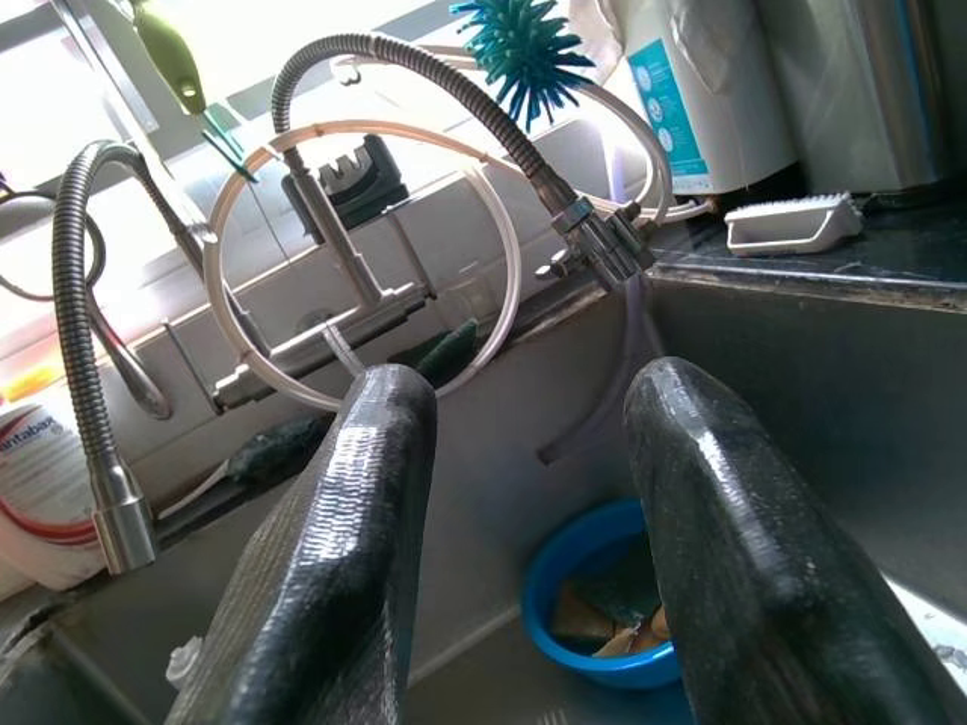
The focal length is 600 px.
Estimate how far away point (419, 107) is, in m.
0.483
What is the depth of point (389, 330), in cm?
47.2
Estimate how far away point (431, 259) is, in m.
0.493
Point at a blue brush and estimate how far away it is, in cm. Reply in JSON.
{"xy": [522, 49], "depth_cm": 32.7}
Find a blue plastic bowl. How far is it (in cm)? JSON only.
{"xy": [593, 542], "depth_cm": 50.9}
